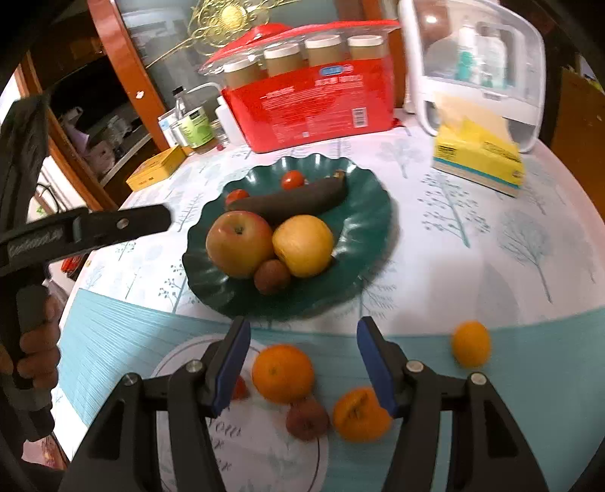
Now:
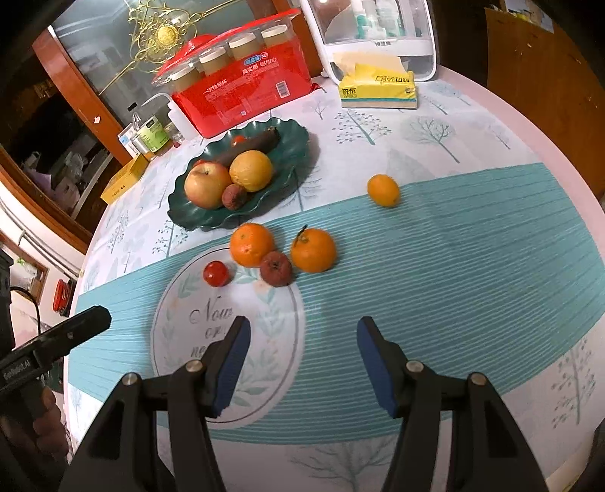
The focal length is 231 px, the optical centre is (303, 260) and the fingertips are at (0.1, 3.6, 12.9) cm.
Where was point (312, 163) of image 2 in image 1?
[386, 253]
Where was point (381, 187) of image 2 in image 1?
[473, 343]
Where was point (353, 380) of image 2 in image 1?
out of view
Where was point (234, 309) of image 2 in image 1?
[244, 432]
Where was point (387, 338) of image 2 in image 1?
out of view
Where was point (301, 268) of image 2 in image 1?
[342, 436]
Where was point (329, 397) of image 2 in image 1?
out of view
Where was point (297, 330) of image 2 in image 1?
[313, 484]
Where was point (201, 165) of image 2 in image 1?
[235, 213]
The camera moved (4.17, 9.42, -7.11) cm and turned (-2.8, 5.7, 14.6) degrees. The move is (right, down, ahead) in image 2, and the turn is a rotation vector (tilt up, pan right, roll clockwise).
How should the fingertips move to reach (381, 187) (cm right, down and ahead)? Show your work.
Same point in image 1: (473, 343)
Lens distortion: too large to triangulate
Depth ≈ 20.5 cm
Right of the camera ≈ 7.5 cm
Down from the camera ≈ -7.0 cm
From the fingertips = (right, down, depth) - fingertips = (7.5, -7.0, 20.5) - (0.1, 3.6, 12.9) = (7.4, -10.6, 7.6) cm
Between the fingers? no
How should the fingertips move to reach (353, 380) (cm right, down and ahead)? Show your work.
Same point in image 1: out of view, so can't triangulate
Depth ≈ 15.9 cm
Right of the camera ≈ 3.9 cm
Down from the camera ≈ 9.3 cm
From the fingertips = (right, down, depth) - fingertips = (3.9, 9.3, 15.9) - (0.1, 3.6, 12.9) = (3.8, 5.7, 3.0) cm
Between the fingers? no
